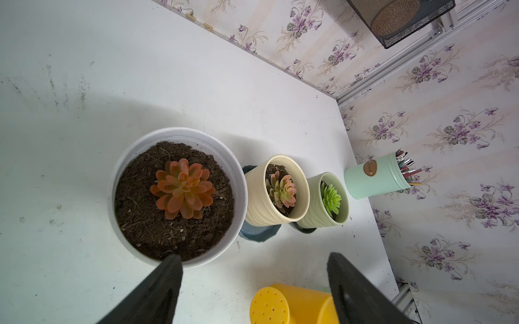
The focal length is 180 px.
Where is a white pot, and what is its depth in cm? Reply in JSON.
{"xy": [263, 215], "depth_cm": 28.2}
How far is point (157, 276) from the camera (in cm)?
7.7
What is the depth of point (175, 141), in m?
0.21
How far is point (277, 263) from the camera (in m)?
0.35
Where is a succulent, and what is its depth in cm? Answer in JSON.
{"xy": [184, 190], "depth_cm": 17.9}
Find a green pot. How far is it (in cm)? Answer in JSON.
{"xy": [316, 218], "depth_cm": 35.9}
